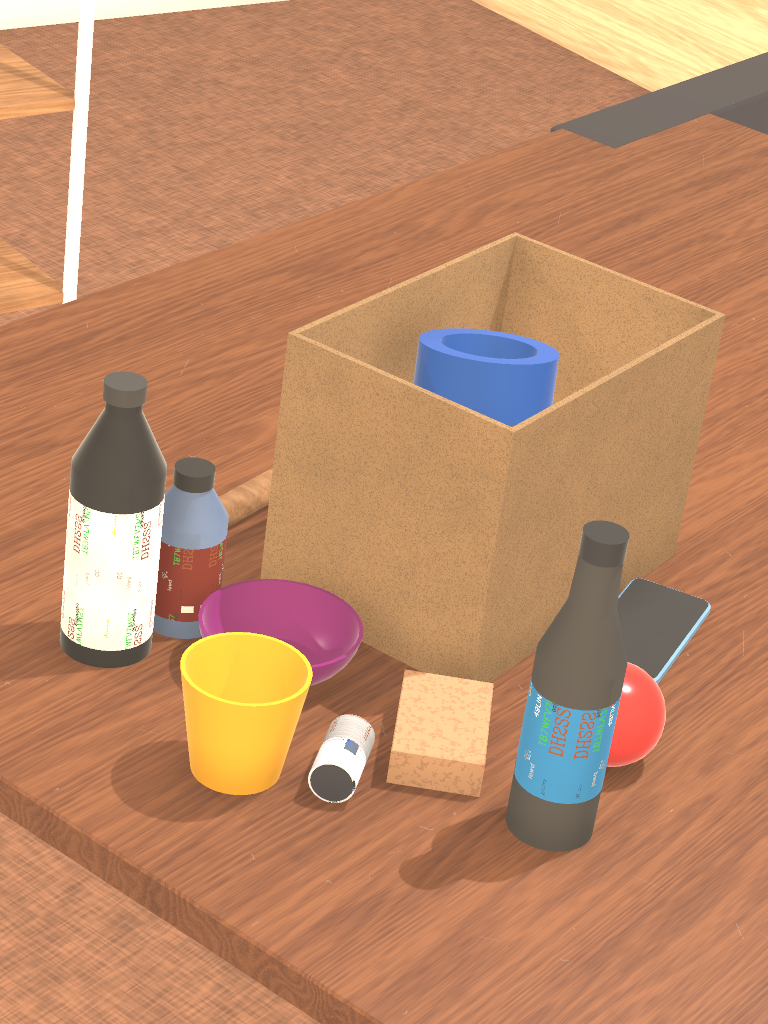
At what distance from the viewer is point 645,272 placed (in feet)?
8.06

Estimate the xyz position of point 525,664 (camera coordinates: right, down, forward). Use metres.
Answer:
(0.107, 0.115, 1.767)

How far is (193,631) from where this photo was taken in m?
1.74

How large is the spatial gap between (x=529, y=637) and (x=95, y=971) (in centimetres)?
109.4

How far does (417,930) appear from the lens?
1481 mm

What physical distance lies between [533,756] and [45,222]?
313.3cm

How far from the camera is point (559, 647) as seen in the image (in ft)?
4.94

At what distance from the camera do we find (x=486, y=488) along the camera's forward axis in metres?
1.64

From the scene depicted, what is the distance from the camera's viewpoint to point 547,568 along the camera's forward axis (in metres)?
1.75

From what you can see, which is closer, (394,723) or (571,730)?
(571,730)

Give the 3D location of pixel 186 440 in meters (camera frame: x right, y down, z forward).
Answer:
(-0.169, -0.061, 2.010)

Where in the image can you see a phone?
(657, 624)

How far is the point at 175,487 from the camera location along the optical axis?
1.70 metres

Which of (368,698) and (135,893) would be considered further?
(368,698)

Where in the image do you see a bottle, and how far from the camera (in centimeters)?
(572, 703), 151.2 centimeters

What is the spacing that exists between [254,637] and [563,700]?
0.23 metres

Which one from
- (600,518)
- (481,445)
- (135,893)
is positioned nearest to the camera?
(135,893)

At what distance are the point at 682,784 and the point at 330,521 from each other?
0.32 m

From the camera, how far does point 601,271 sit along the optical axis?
1883 millimetres
